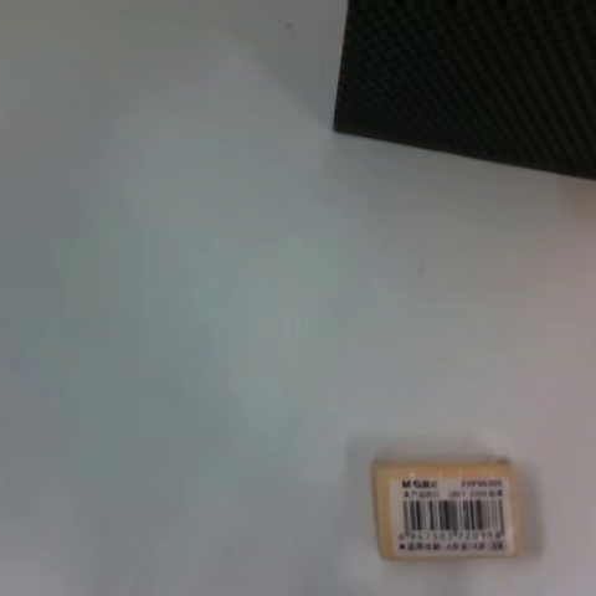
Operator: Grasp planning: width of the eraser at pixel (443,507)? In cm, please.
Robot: 2.2 centimetres
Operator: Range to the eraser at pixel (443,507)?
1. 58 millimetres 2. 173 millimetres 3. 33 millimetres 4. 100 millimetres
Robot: 2
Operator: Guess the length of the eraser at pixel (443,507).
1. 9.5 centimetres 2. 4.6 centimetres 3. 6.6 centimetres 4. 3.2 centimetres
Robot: 4
